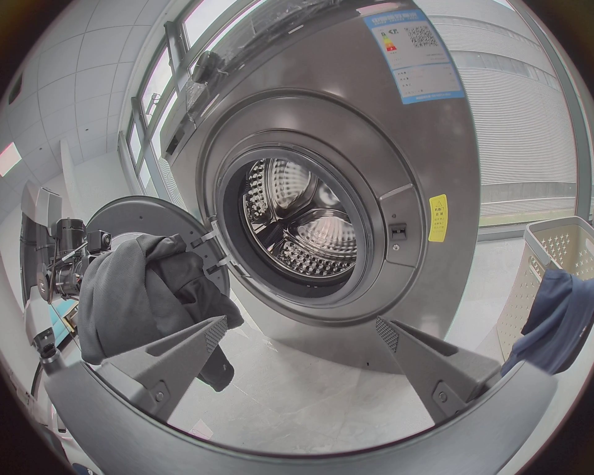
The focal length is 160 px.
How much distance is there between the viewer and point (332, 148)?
17.2 cm

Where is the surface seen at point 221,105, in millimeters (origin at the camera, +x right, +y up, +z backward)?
(-118, 207, -192)

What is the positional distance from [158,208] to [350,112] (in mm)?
406

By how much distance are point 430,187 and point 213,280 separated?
1.492ft

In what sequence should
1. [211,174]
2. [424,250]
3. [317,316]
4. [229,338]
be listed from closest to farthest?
[424,250] → [211,174] → [317,316] → [229,338]

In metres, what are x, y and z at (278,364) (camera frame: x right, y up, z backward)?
(-0.069, -0.469, -0.493)

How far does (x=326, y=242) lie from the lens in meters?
0.582

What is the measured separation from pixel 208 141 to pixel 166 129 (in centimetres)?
18.6

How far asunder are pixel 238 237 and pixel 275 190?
29.5 centimetres

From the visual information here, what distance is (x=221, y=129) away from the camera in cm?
22.2

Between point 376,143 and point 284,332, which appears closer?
point 376,143

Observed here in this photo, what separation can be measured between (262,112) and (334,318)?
395 mm

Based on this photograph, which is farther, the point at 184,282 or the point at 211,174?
the point at 211,174

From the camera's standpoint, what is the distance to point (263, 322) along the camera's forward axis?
52.6 cm

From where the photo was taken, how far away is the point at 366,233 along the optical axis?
19.9cm

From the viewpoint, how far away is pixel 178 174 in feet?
1.130

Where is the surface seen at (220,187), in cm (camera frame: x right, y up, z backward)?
(-15.0, 9.7, -28.7)

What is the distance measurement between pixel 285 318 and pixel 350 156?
41.2cm

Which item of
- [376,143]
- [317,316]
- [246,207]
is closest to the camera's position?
[376,143]

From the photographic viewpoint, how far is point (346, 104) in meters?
0.133

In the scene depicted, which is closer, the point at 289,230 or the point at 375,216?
the point at 375,216

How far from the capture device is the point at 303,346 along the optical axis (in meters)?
0.474

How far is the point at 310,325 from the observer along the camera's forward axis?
370mm
